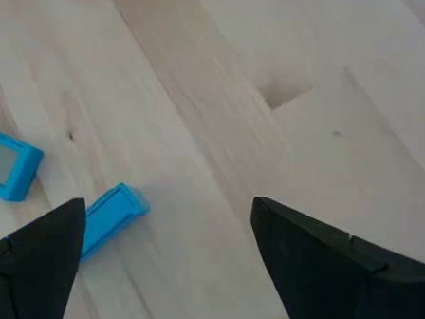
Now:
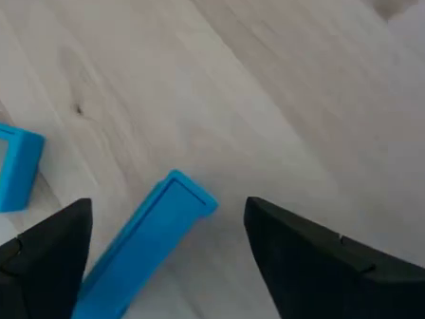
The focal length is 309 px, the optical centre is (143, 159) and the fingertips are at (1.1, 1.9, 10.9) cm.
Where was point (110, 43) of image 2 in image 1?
[98, 92]
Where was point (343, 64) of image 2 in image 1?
[244, 131]
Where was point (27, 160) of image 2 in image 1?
[30, 167]
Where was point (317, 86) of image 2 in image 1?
[226, 142]
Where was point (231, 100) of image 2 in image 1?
[172, 141]
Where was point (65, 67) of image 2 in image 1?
[65, 104]
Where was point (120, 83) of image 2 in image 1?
[102, 121]
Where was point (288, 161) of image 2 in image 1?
[201, 185]
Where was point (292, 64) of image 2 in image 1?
[213, 125]
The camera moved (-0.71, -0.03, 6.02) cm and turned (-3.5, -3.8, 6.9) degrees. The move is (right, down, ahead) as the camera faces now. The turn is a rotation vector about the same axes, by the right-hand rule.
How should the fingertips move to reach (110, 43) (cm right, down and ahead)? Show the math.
In image 1: (98, 92)
Lens distortion: small
Without the rotation = (98, 92) rotated by (3.5, 3.8, -6.9) degrees = (109, 77)
Disparity in y = 77 - 43 = 34 px
Pixels from centre = 77 - 159 = -82 px
Depth = (focal length × move down - pixels from centre × move ahead) / disparity = (309 × (-0.03) - (-82) × 6.02) / 34 = (-9.27 - (-493.64)) / 34 = 484.37 / 34 = 14.2 cm
Right of the camera = (x - centre x) × depth / focal length = (110 - 143) × 14.2 / 309 = -1.5 cm
Down from the camera = (y - centre y) × depth / focal length = (43 - 159) × 14.2 / 309 = -5.3 cm
Offset = (right, down, depth) - fingertips = (-1.5, -5.3, 14.2) - (1.1, 1.9, 10.9) = (-2.6, -7.2, 3.3) cm
Between the fingers? no
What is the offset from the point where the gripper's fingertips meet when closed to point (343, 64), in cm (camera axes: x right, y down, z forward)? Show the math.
In image 1: (244, 131)
Lens distortion: small
Without the rotation = (244, 131) rotated by (3.5, 3.8, -6.9) degrees = (263, 97)
Disparity in x = 263 - 343 = -80 px
Pixels from centre = 263 - 143 = 120 px
Depth = (focal length × move right - pixels from centre × move ahead) / disparity = (309 × (-0.71) - 120 × 6.02) / (-80) = (-219.39 - 722.4) / (-80) = -941.79 / (-80) = 11.8 cm
Right of the camera = (x - centre x) × depth / focal length = (343 - 143) × 11.8 / 309 = 7.6 cm
Down from the camera = (y - centre y) × depth / focal length = (64 - 159) × 11.8 / 309 = -3.6 cm
Offset = (right, down, depth) - fingertips = (7.6, -3.6, 11.8) - (1.1, 1.9, 10.9) = (6.5, -5.5, 0.9) cm
Between the fingers? no
